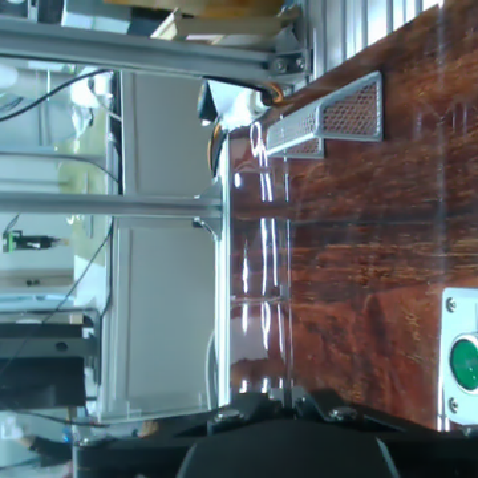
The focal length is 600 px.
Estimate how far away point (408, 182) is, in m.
0.472
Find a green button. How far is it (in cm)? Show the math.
Pixel: (465, 360)
Endpoints: (461, 339), (472, 390)
Size in the image = sqrt((472 - 461)**2 + (390 - 339)**2) = 52 px
Real size ~ 2.4 cm
Distance from the camera = focal length * real size / size in the image = 600 * 2.4 / 52 = 27.7 cm
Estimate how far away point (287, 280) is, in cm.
68.0
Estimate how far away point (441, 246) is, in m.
0.433
